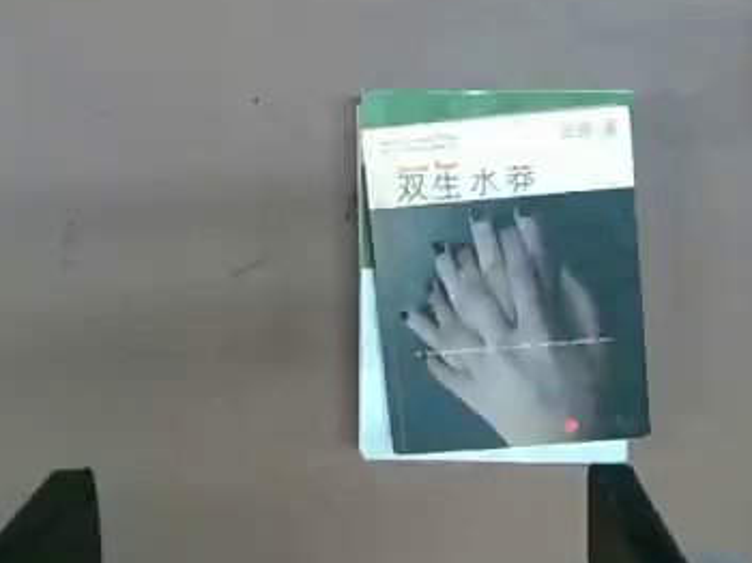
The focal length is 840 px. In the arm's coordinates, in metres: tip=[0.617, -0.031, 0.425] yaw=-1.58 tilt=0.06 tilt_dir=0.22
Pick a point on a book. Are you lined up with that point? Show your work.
Book: at (518, 304)
Spot straight below the gripper: (393, 233)
Error right in the picture ≈ 0.078 m
Error up in the picture ≈ -0.045 m
Picture right, in the arm's axes = (cos(yaw), sin(yaw)) = (cos(-1.58), sin(-1.58)) = (-0.009, -1.000)
Picture up, in the arm's axes = (-sin(yaw), cos(yaw)) = (1.000, -0.009)
Move = error right · picture right + error up · picture up = 0.078 · (-0.009, -1.000) + (-0.045) · (1.000, -0.009) = (-0.046, -0.078) m
Goal = tip + move = (0.617, -0.031) + (-0.046, -0.078) = (0.571, -0.109) m
Distance to move = √((-0.046)² + (-0.078)²) = 0.091 m
Lined up (within 0.02 m)? 0.091 ≥ 0.02, so no
